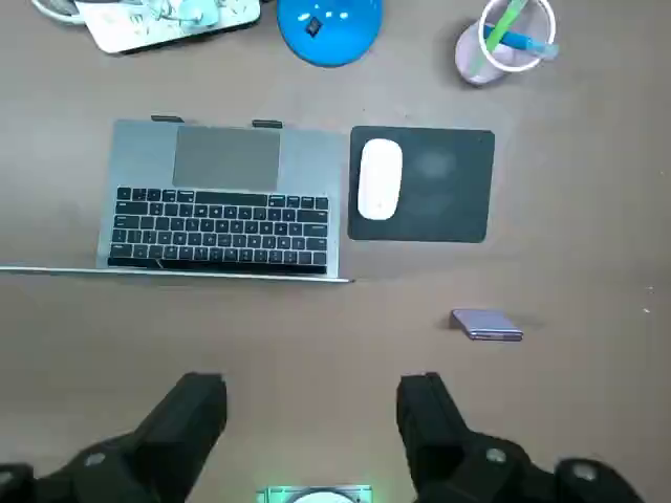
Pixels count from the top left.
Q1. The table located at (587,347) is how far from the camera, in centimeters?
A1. 65.2 cm.

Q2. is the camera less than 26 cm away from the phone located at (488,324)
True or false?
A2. False.

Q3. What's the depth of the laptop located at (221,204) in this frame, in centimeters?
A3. 52.6 cm.

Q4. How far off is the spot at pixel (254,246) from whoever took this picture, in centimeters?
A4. 52.2 cm.

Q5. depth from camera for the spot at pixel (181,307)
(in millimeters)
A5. 614 mm.

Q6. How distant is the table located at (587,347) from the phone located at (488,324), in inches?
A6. 8.6 in.

